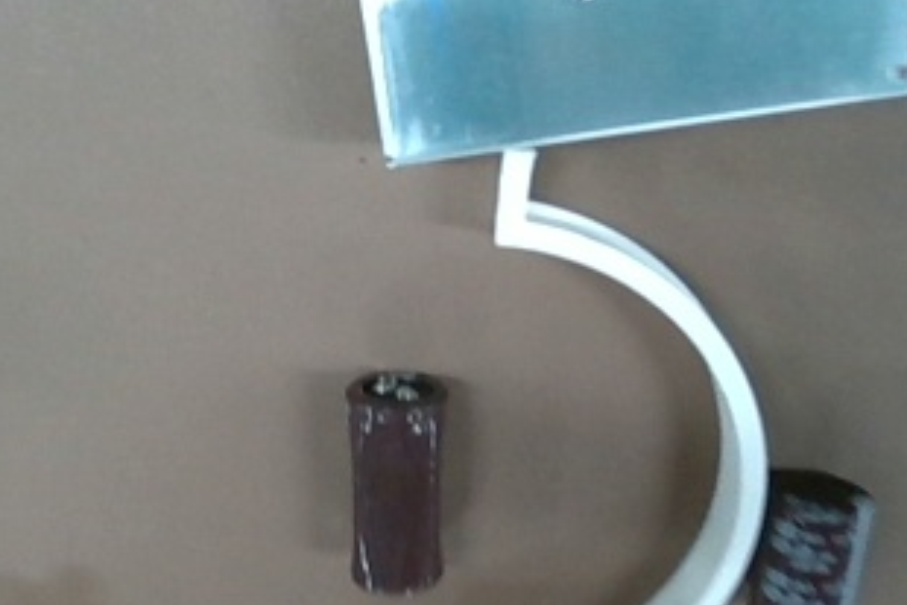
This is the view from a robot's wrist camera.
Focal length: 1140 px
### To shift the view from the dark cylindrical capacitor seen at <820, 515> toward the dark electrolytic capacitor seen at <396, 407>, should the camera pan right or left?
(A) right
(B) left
B

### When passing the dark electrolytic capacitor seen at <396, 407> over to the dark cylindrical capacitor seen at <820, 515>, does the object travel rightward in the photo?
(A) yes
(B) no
A

